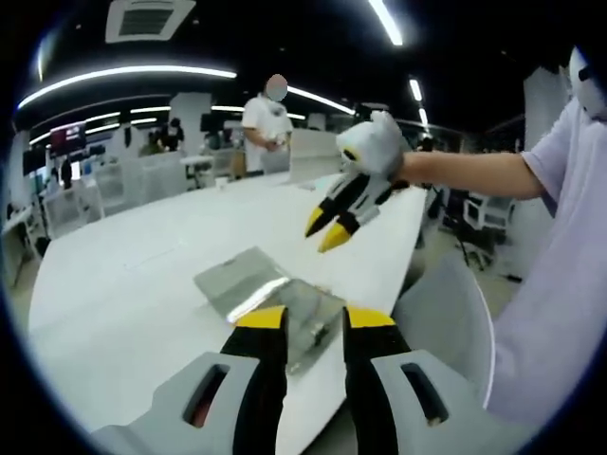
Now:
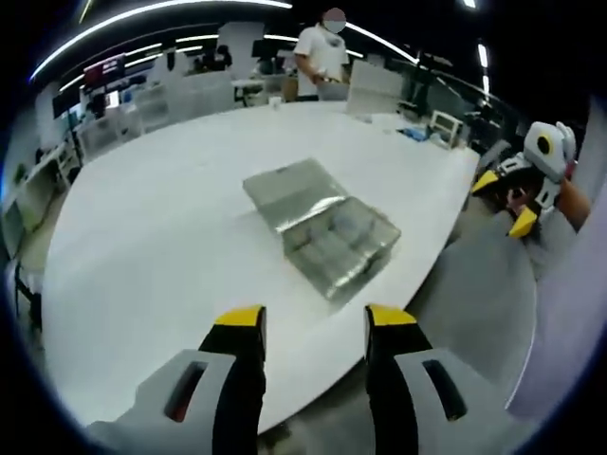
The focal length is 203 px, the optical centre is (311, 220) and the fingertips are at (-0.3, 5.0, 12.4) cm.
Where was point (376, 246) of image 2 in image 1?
[324, 319]
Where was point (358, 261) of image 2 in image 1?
[310, 334]
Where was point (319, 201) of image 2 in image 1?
[266, 286]
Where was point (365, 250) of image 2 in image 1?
[315, 324]
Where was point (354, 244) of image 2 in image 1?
[304, 320]
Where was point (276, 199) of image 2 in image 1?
[225, 290]
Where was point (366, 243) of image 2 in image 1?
[315, 317]
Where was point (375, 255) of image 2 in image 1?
[324, 328]
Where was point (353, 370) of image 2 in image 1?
[329, 425]
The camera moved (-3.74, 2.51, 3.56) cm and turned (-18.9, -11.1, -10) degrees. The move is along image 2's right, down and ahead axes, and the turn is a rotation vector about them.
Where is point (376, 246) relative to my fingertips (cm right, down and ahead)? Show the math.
Same point in image 1: (324, 319)
Lens distortion: too large to triangulate
Depth: about 30.3 cm
Right of the camera: about 10.2 cm
Down from the camera: about 4.1 cm
Offset = (right, down, depth) - fingertips = (10.2, 4.1, 30.3) - (-0.3, 5.0, 12.4) = (10.5, -0.9, 17.9) cm
Would closing now pinch that exact spot? no
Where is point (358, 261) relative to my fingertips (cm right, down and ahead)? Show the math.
Same point in image 1: (310, 334)
Lens distortion: too large to triangulate
Depth: about 28.1 cm
Right of the camera: about 6.7 cm
Down from the camera: about 5.8 cm
Offset = (right, down, depth) - fingertips = (6.7, 5.8, 28.1) - (-0.3, 5.0, 12.4) = (7.0, 0.8, 15.7) cm
Would closing now pinch that exact spot? no
